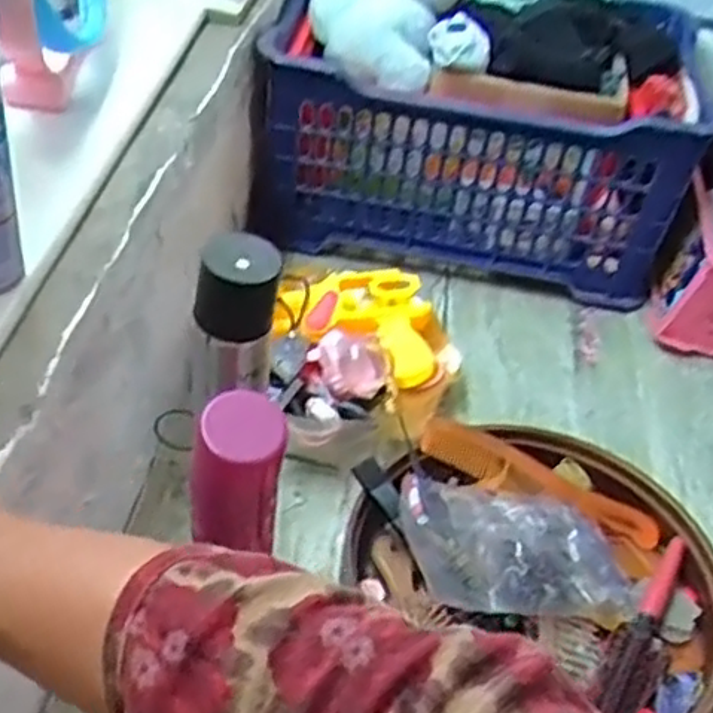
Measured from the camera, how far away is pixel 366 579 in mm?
688

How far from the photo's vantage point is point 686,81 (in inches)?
32.52

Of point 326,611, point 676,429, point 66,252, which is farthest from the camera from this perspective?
point 676,429

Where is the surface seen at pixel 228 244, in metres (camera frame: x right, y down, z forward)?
(-0.076, -0.066, 0.528)

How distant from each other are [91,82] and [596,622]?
22.17 inches

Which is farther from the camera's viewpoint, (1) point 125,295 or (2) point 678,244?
(2) point 678,244

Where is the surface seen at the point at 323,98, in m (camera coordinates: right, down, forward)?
(-0.031, -0.238, 0.834)

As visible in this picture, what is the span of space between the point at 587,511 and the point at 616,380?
17.0 cm

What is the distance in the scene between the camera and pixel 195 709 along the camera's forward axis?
28.4cm

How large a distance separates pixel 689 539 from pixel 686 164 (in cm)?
33.0

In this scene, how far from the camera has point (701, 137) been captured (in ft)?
2.584

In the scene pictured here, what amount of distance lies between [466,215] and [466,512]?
0.343 meters

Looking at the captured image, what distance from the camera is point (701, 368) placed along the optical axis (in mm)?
907

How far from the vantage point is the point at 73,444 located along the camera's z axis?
1.799 feet

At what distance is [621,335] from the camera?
2.975ft

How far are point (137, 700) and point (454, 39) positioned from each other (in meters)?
0.692

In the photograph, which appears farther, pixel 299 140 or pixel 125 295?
pixel 299 140

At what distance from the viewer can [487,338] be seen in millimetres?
905

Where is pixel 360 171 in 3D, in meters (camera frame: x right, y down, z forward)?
(0.004, -0.184, 0.898)

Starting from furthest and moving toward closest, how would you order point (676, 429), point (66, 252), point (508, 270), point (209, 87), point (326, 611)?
point (508, 270) > point (676, 429) > point (209, 87) > point (66, 252) > point (326, 611)

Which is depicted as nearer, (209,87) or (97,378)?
(97,378)

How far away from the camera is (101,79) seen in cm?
68.9

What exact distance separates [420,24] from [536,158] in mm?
175
